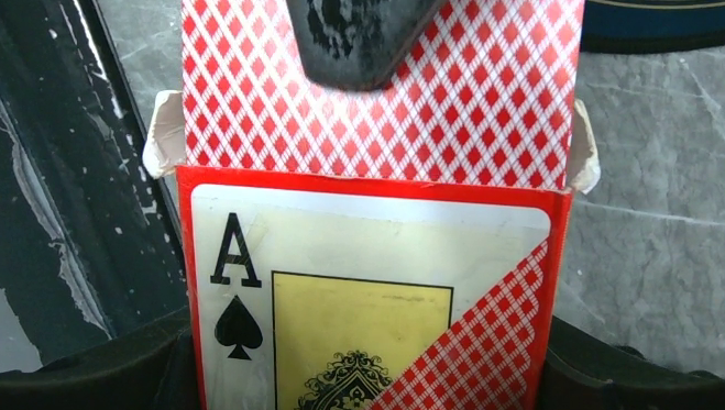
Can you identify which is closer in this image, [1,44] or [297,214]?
[297,214]

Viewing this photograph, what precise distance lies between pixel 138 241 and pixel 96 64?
0.11 m

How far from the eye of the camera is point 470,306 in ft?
0.25

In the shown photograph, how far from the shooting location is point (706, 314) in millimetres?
333

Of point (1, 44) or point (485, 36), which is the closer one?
point (485, 36)

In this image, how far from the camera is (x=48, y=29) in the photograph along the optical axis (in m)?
0.28

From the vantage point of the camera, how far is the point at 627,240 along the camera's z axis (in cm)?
31.6

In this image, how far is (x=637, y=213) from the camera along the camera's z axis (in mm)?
311

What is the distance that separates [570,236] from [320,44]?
29.1cm

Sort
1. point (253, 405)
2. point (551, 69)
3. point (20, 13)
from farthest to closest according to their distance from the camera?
point (20, 13), point (253, 405), point (551, 69)

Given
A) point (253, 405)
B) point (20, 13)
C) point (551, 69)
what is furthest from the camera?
point (20, 13)

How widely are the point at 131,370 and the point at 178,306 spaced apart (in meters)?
0.27

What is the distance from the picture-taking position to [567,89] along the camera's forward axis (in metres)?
0.07

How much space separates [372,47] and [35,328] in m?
0.36

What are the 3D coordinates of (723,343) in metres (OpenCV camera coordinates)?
(0.273, 0.105, 0.340)

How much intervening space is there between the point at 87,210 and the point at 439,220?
0.30m

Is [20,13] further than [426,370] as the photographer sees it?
Yes

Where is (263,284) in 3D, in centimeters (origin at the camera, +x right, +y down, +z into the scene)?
(-1.7, 1.4, 8.3)

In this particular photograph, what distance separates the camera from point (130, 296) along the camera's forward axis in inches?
12.73

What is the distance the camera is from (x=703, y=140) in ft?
0.97

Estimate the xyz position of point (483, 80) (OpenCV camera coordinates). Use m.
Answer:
(0.018, -0.018, 0.069)

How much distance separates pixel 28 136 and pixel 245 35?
11.23 inches

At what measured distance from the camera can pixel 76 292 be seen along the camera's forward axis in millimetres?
318
